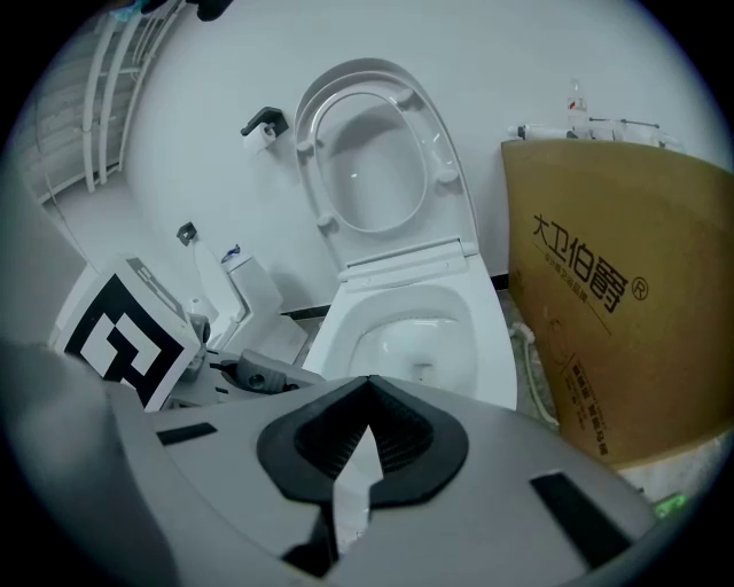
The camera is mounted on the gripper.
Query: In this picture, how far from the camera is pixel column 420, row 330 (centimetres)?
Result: That's 45.4 centimetres.
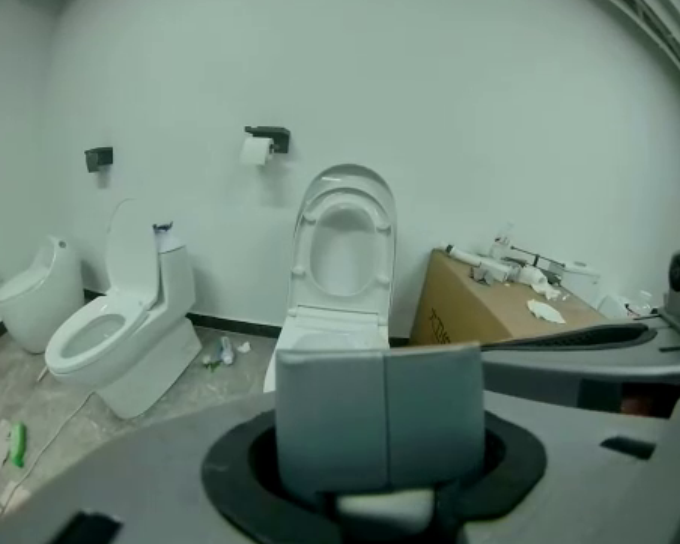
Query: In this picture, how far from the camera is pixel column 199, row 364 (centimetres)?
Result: That's 110.2 centimetres.
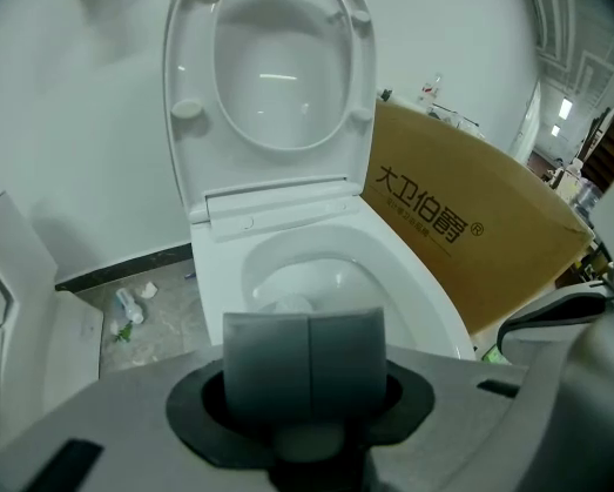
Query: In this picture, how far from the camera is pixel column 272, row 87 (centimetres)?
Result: That's 25.1 centimetres.
